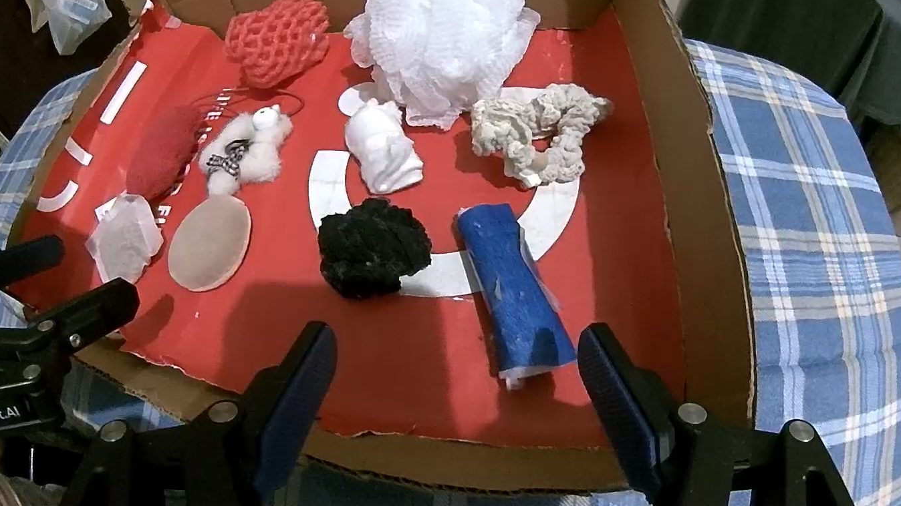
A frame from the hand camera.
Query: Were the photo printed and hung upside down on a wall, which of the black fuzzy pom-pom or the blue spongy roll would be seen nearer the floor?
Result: the black fuzzy pom-pom
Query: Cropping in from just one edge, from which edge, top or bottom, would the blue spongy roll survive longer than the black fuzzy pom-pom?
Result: top
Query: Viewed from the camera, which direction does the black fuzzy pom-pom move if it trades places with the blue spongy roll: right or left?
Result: right
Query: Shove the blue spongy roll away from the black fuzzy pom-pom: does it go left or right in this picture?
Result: right
